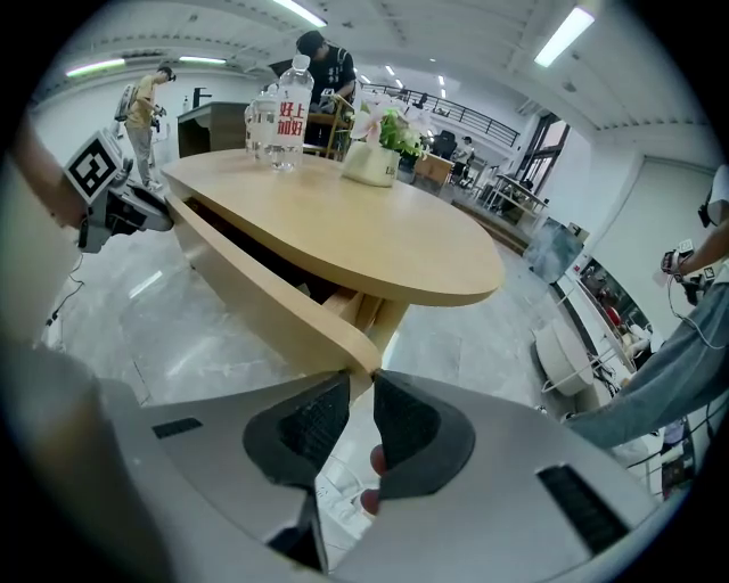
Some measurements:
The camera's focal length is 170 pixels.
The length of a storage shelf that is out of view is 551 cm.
Q1. Check whether the distance from the camera to the surface at (468, 142) exceeds 1 m. True or false?
A1. true

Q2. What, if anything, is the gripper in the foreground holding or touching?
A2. The black-tipped jaws appear to be touching the end of the curved wooden drawer front.

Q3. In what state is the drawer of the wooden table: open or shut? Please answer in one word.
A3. Open

Q4. distance from camera to the flower pot at (374, 158) in m?
A4. about 0.276 m

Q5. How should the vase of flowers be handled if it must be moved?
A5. It should be grasped gently around its pale body and kept upright, so that the flowers are not crushed.

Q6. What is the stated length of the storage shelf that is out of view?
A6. The stated length of the storage shelf is 551 cm.

